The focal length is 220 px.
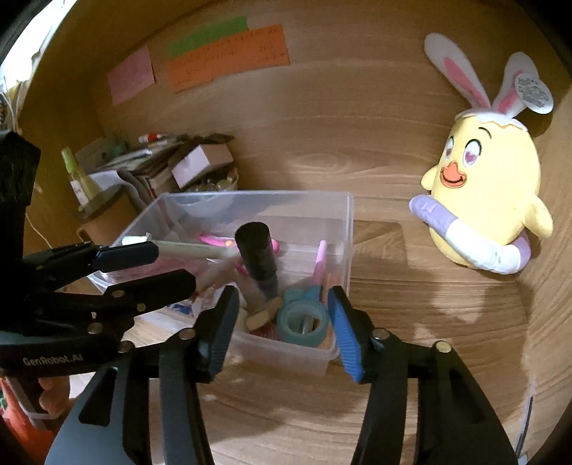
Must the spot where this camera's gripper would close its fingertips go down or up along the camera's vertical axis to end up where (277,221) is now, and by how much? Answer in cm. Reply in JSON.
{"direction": "up", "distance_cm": 5.5}

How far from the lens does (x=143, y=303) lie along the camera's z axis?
92mm

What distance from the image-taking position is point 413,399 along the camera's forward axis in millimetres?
117

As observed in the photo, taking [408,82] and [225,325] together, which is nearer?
[225,325]

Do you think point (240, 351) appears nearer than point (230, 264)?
Yes

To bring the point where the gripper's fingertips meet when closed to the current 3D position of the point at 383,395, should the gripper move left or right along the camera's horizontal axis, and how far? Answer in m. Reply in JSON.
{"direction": "right", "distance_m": 0.028}

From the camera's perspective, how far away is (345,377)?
0.149m

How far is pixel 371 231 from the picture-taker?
271mm

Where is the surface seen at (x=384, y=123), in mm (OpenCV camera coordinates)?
(138, -152, 244)

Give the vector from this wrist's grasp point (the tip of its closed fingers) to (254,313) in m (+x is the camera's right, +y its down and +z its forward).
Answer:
(-0.023, 0.025, 0.043)

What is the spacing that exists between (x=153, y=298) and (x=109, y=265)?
0.074 metres

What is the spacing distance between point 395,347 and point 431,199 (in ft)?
0.591

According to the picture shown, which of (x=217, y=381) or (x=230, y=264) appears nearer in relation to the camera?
(x=217, y=381)

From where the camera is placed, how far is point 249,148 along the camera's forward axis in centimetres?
32.7

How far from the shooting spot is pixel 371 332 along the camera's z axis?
0.245 feet

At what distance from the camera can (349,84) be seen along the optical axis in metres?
0.223

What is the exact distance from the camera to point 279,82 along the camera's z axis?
9.67 inches

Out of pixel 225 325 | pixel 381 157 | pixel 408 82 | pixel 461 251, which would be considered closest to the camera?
pixel 225 325

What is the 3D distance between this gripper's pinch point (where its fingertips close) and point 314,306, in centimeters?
5.4

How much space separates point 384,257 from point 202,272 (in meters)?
0.205

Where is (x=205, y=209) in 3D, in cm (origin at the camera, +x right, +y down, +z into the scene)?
(-10.0, -3.7, 27.6)

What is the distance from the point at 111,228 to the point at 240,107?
254mm

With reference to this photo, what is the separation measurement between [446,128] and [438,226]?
167mm

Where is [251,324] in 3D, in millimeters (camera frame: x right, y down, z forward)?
(-24, 69, 165)

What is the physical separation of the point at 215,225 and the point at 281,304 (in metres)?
0.159

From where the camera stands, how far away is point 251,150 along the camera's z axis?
328 mm

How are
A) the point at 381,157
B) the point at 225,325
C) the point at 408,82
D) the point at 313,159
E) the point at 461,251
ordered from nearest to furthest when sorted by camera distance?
the point at 225,325, the point at 461,251, the point at 408,82, the point at 381,157, the point at 313,159
